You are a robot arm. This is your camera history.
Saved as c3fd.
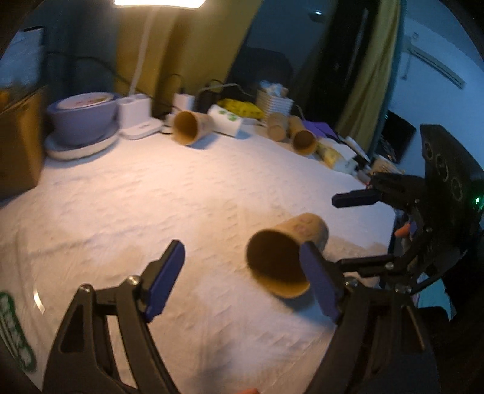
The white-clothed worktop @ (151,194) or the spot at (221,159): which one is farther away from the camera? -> spot at (221,159)
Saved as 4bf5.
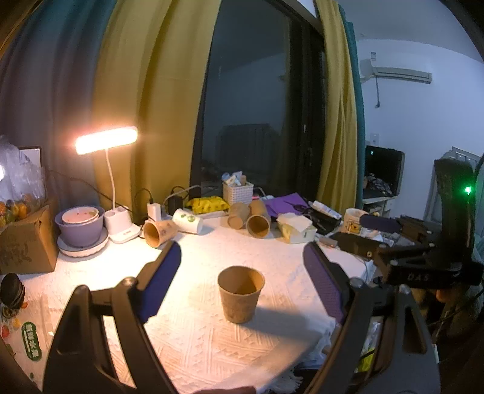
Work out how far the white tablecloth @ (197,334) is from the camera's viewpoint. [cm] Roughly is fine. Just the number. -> 23
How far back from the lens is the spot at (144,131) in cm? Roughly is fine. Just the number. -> 49
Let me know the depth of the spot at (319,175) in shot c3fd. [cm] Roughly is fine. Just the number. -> 43
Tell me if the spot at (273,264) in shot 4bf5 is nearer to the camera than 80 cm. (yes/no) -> Yes
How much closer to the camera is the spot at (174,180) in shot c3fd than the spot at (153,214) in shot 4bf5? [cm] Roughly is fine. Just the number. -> 27
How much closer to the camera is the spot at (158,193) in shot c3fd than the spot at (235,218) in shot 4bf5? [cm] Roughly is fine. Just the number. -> 36
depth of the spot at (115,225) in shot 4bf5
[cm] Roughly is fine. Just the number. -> 46
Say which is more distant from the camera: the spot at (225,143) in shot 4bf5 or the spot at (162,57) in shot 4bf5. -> spot at (225,143) in shot 4bf5
